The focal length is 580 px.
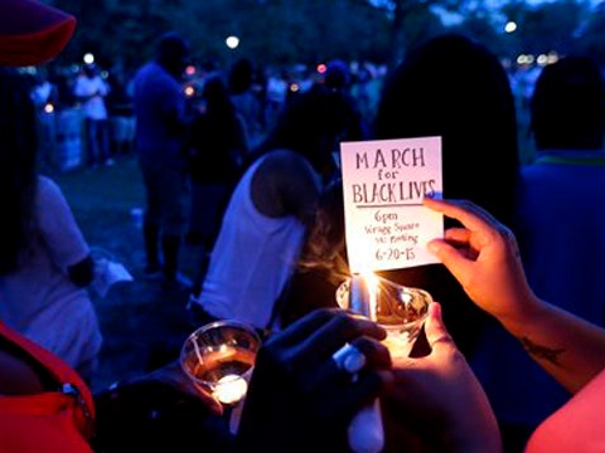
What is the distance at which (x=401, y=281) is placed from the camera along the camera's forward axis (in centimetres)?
183

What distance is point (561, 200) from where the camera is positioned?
7.35ft

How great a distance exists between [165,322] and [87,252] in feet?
8.67

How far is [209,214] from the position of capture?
18.6 feet

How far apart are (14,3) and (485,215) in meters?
1.13

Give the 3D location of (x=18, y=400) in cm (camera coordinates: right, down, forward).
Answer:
(-54, 33, 108)

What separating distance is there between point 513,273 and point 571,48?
110 ft

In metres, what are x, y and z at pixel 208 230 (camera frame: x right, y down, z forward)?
(-0.92, 0.04, 5.65)

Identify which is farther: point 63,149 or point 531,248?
point 63,149

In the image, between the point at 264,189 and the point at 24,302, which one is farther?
the point at 264,189

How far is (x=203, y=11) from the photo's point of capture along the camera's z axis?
28431 millimetres

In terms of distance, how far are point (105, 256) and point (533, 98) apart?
15.1 feet

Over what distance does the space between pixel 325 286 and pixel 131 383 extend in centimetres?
114

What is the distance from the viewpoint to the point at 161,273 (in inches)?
237

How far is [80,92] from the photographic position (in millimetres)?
12521

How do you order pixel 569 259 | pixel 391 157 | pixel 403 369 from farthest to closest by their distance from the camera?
pixel 569 259 → pixel 391 157 → pixel 403 369

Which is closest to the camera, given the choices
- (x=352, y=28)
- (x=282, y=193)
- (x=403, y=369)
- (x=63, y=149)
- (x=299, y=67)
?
(x=403, y=369)

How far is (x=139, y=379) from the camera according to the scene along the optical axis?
156 centimetres

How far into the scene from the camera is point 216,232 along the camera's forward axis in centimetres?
355

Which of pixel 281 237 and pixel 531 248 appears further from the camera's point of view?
pixel 281 237

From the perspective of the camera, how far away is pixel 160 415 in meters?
1.50

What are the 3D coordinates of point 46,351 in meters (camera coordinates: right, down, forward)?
(-0.64, 0.32, 1.43)

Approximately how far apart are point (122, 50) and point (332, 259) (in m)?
24.4
